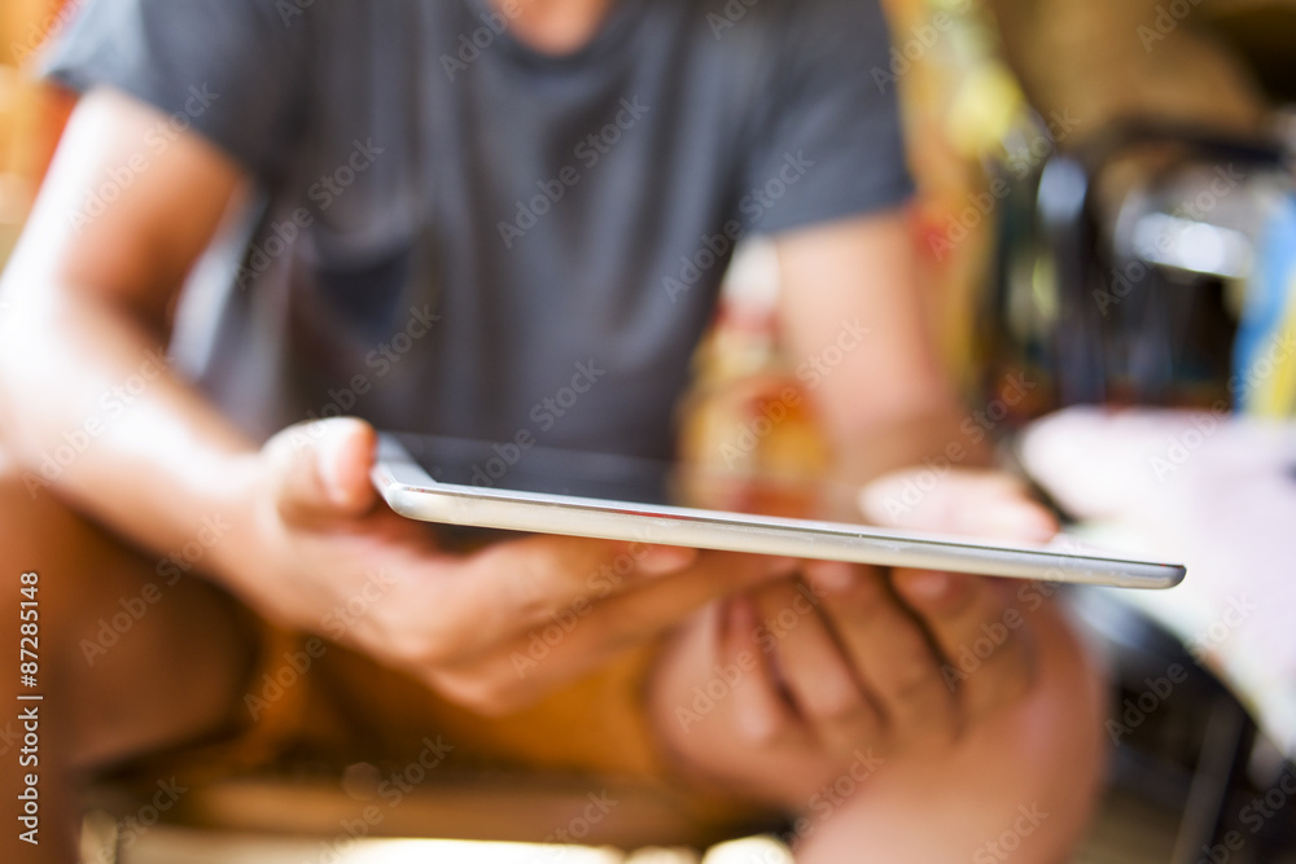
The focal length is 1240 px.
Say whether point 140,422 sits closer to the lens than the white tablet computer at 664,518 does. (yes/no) No
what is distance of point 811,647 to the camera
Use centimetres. Roughly 43.1 centimetres
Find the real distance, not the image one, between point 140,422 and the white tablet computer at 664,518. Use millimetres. Roughly 250 millimetres
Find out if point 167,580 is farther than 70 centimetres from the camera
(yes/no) No
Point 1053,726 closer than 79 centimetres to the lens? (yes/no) Yes
